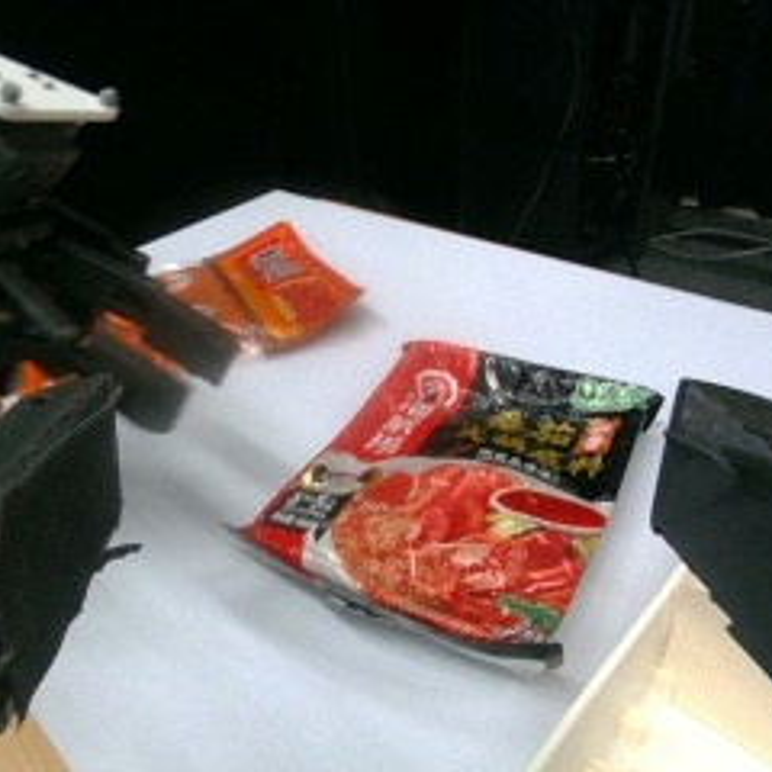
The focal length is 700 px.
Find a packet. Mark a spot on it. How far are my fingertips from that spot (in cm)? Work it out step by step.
Where the fingertips would meet: at (372, 426), depth ~ 11.2 cm
Packet: at (439, 522), depth ~ 31.3 cm
Ahead = object depth - fingertip depth = 31.3 - 11.2 = 20.1 cm
Right of the fingertips ~ 4.6 cm
Down from the fingertips ~ 5.5 cm
Straight-line distance = sqrt(ahead**2 + right**2 + down**2) = sqrt(20.1**2 + 4.6**2 + 5.5**2) = 21.3 cm
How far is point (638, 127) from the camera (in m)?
1.88
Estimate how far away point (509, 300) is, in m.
0.54
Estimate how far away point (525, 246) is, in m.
1.74
